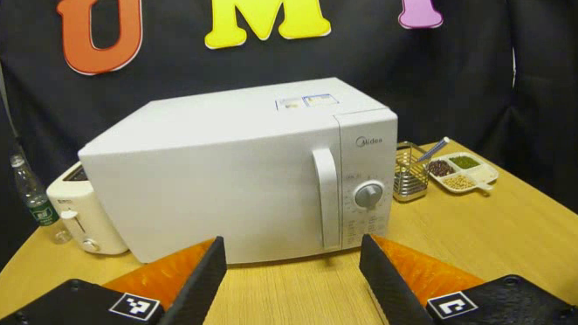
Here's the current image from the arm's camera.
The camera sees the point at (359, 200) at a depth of 33.7 cm.
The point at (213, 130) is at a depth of 29.9 cm.
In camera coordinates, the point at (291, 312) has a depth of 31.2 cm.
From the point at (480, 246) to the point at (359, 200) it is 23.1 cm.
